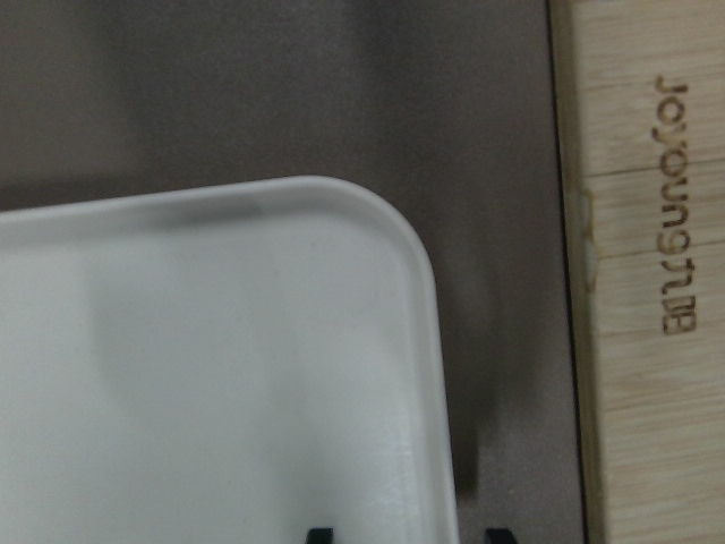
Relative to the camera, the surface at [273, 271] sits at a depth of 16 cm.
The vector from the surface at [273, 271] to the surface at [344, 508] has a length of 8 cm.
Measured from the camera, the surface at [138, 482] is 16 cm away.
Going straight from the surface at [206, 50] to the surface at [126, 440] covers 12 cm.
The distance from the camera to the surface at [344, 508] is 17 cm.
